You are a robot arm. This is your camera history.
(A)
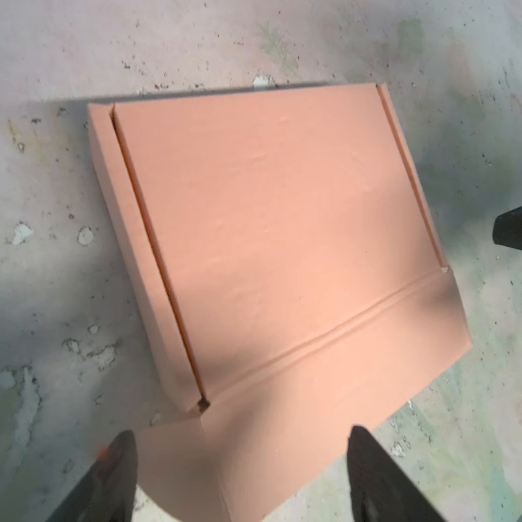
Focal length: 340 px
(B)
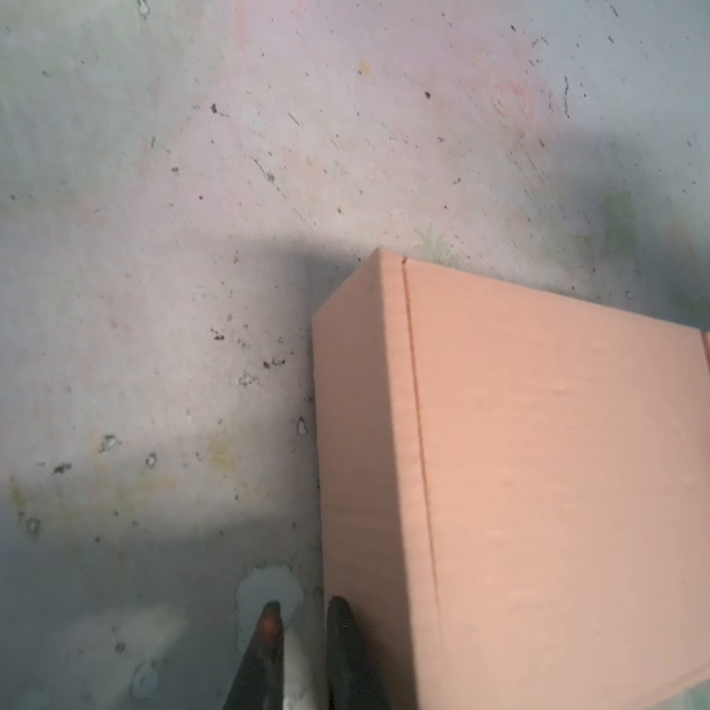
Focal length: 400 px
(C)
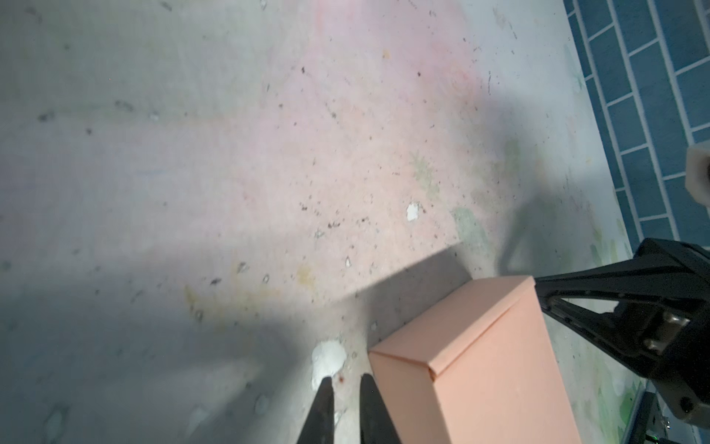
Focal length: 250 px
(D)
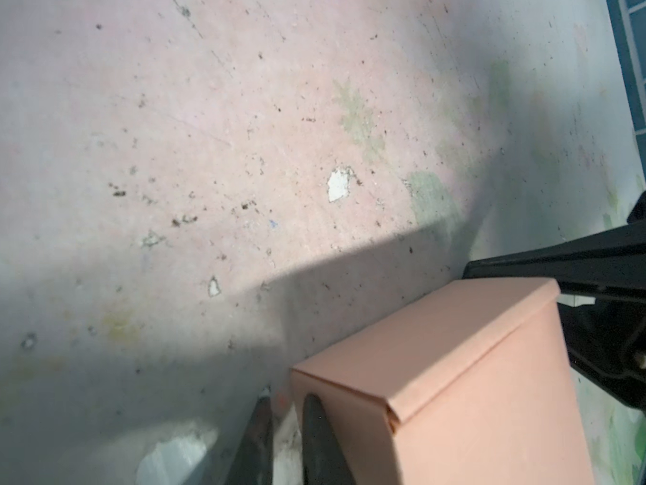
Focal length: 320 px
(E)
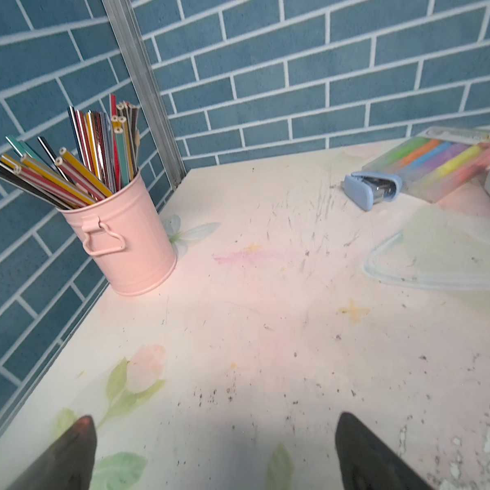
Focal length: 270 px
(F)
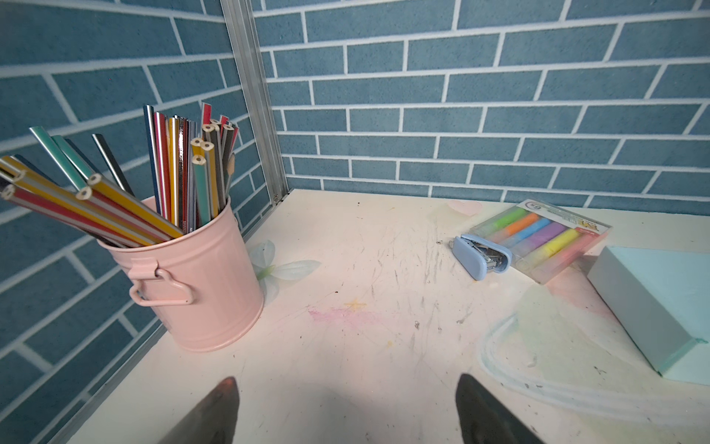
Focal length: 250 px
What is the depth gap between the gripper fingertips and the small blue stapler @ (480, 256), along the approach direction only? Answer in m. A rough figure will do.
0.18m
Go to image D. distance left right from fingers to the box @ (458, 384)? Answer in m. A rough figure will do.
Right: 0.05m
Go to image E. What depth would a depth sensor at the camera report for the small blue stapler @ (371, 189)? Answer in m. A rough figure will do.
0.32m
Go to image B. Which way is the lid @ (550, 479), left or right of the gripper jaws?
Right
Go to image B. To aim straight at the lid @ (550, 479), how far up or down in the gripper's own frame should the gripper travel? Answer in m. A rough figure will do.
Up: 0.02m
